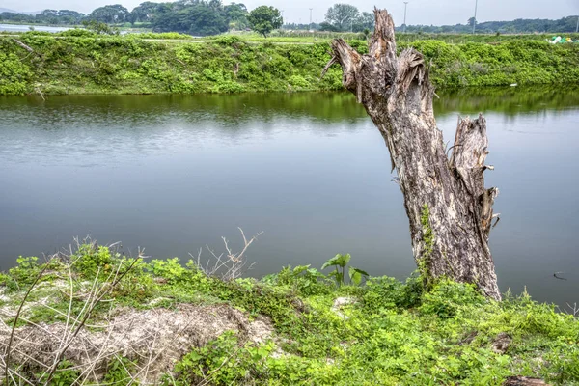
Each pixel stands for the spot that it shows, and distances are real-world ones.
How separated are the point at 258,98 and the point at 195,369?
21.5 meters

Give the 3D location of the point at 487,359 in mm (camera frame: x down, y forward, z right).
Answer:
(1249, 3885, 1488)

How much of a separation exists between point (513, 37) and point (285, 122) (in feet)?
110

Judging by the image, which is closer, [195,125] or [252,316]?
[252,316]

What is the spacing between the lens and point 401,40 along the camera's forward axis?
39.8 m

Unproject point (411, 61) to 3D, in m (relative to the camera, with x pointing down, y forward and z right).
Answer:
(-1.63, 6.42, 1.51)

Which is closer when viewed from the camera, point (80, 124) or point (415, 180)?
point (415, 180)

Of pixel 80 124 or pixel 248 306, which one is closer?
pixel 248 306

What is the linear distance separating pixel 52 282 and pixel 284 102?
19411 millimetres

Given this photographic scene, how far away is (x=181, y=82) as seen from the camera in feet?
84.5

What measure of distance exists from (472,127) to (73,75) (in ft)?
72.0

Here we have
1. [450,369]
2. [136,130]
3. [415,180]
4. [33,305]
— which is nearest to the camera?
[450,369]

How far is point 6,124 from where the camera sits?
1683 centimetres

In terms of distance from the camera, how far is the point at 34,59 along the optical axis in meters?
24.0

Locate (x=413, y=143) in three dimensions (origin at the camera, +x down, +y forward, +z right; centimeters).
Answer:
(-63, 655, 157)

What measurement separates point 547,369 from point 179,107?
19.4 metres

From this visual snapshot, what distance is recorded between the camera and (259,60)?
93.1 ft

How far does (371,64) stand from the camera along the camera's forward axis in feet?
21.6

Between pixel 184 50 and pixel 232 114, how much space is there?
28.7ft

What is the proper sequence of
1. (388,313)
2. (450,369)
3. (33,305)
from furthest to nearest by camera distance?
(388,313) → (33,305) → (450,369)

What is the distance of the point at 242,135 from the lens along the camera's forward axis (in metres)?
17.4

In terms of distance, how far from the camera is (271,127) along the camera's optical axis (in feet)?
61.4

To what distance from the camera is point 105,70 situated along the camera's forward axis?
81.1 feet
